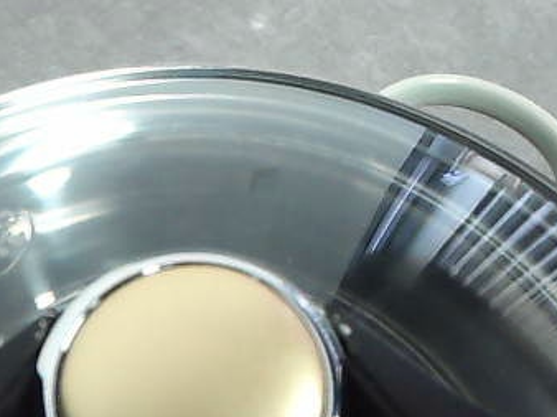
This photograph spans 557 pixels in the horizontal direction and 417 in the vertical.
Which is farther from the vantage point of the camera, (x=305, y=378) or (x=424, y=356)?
(x=424, y=356)

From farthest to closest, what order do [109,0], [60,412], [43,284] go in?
[109,0] → [43,284] → [60,412]

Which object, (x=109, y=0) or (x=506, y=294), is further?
(x=109, y=0)

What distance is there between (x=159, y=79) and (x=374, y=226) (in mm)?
66

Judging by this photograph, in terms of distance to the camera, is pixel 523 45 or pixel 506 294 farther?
pixel 523 45

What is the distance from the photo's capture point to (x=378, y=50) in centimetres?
41.8

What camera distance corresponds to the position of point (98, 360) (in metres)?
0.099

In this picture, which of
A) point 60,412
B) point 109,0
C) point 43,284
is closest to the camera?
point 60,412

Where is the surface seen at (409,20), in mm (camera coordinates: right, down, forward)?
(73, -106, 432)

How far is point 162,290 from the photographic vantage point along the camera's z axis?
10.5 cm

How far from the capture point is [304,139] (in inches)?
7.43

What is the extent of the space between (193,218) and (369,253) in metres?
0.044

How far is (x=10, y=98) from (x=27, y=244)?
37 millimetres

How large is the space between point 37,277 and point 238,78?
7.2 centimetres

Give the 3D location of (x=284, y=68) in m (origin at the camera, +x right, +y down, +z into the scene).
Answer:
(0.003, -0.076, 0.406)

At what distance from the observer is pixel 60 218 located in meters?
0.181

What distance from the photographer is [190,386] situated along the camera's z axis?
0.098 metres

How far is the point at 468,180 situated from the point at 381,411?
9.1 cm

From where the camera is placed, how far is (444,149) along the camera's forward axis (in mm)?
185

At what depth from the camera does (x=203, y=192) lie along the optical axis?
7.39 inches

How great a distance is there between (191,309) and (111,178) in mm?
89

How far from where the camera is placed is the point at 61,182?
18.1 cm

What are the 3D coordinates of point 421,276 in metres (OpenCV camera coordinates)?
(0.034, 0.016, 0.186)
